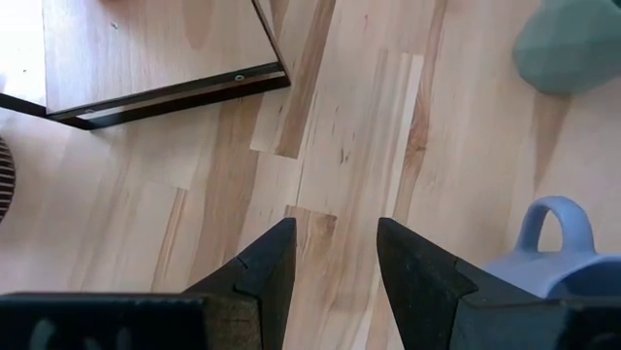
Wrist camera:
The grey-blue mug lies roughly 5.0 inches from the fingertips.
